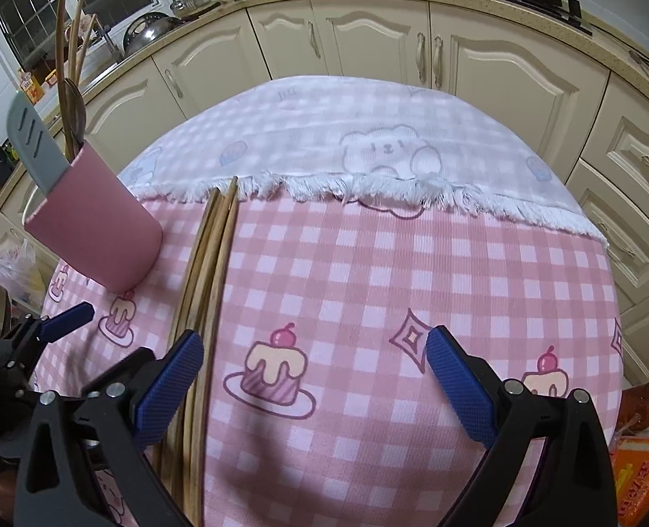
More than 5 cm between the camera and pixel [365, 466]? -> Yes.
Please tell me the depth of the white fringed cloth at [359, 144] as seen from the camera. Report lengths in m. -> 0.210 m.
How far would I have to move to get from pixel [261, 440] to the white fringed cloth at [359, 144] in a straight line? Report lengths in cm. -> Straight line: 21.7 cm.
